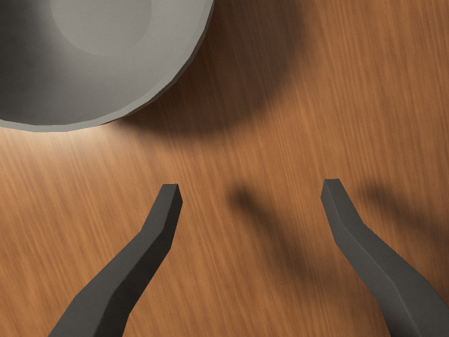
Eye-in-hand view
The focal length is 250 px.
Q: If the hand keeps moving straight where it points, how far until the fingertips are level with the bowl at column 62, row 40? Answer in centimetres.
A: Approx. 6.9 cm.
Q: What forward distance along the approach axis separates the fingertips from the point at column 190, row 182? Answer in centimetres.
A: Approx. 2.8 cm.
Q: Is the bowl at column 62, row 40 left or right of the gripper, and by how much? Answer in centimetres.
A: Left: 11.1 cm.
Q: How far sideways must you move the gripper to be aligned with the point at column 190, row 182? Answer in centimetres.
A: Left: 4.1 cm.
